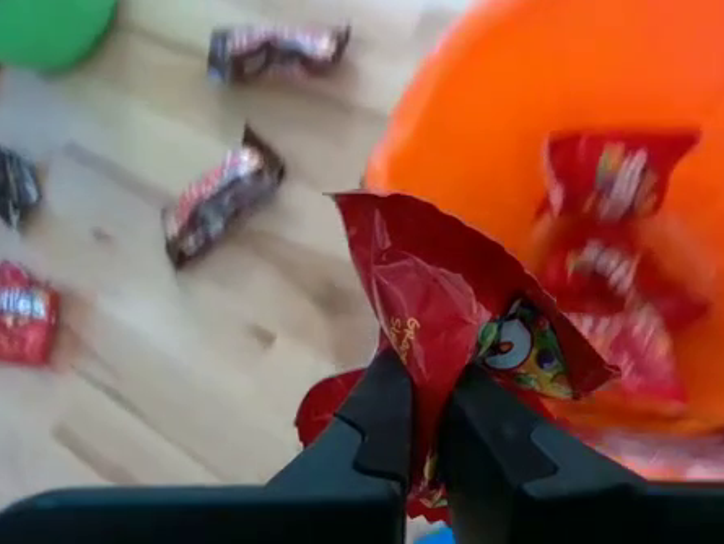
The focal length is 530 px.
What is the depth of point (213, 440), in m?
0.309
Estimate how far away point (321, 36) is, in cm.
31.2
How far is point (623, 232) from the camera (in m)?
0.246
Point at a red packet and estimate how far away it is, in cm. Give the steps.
Location: (13, 339)
Edge pixels: (3, 361), (35, 281)
Size in pixels = √((35 − 3)² + (361 − 281)²) = 86 px
Actual size ≈ 5.8 cm
Distance from the camera = focal length × actual size ÷ size in pixels = 530 × 5.8 ÷ 86 = 35.7 cm
